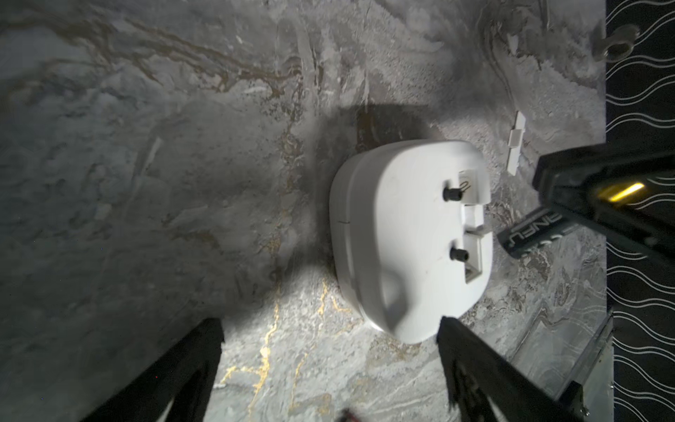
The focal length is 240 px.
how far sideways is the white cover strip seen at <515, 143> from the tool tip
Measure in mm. 173 millimetres to the right
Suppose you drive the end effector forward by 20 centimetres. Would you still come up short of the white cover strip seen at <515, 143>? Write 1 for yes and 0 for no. 0
